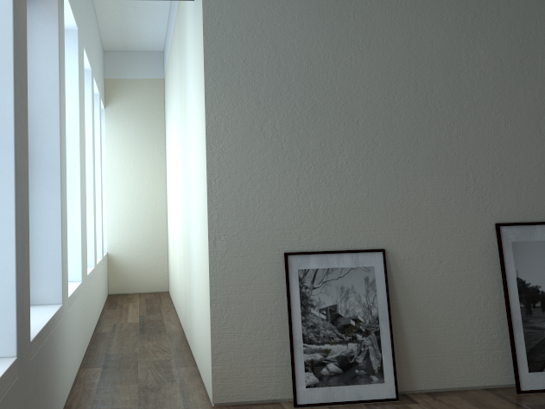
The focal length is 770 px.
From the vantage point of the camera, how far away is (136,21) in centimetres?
1045

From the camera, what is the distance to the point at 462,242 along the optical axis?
5400mm

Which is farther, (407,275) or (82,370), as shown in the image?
(82,370)

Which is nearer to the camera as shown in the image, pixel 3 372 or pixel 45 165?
pixel 3 372

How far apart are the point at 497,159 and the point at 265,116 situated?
1.68m

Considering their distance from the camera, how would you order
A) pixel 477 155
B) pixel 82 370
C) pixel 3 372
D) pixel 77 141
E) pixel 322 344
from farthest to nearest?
pixel 77 141
pixel 82 370
pixel 477 155
pixel 322 344
pixel 3 372

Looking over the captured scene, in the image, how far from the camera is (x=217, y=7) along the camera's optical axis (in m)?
5.12

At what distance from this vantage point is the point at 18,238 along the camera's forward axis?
333 cm

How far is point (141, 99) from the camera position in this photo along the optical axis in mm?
12402

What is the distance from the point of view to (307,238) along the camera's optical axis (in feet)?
17.1

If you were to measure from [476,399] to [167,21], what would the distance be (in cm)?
719

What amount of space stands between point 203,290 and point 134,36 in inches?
266

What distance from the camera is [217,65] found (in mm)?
5120

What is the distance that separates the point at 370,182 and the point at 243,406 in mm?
1717

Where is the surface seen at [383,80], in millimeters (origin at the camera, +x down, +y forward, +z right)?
(-863, 5317, 769)

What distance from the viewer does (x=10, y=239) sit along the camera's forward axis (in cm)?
327

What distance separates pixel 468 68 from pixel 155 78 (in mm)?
7840

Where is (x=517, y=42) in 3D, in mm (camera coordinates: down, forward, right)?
(-1162, 5493, 1757)

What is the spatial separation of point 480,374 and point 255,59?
2.68m

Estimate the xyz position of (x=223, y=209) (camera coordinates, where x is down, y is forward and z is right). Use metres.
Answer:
(0.03, 5.11, -0.33)

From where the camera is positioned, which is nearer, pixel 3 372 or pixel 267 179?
pixel 3 372

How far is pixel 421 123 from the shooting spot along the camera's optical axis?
17.6ft

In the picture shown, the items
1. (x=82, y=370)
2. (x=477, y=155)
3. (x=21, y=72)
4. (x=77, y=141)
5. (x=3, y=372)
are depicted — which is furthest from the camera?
(x=77, y=141)
